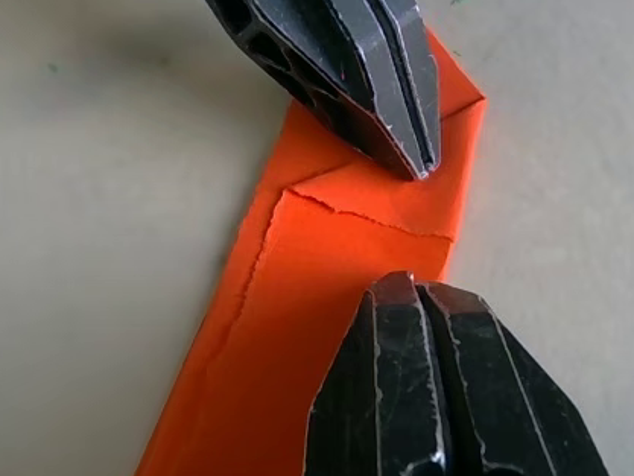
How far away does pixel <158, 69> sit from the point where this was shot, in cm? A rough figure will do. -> 13
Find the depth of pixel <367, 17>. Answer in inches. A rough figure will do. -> 4
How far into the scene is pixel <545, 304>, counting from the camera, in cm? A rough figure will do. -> 10
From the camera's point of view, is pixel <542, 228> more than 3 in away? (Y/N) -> Y
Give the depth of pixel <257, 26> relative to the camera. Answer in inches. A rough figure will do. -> 4
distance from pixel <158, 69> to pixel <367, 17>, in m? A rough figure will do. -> 0.05
